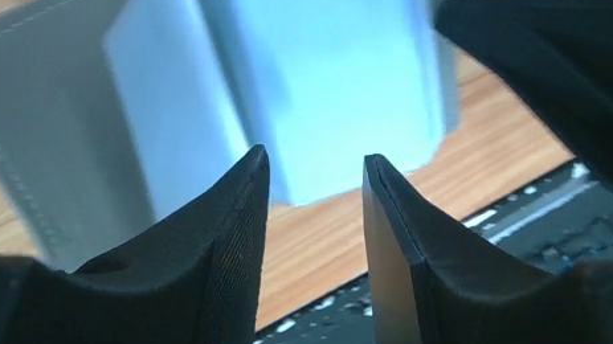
Q: How far the fingers are from the grey bifold card holder at (244, 40)? Tell me briefly.
A: About 0.047 meters.
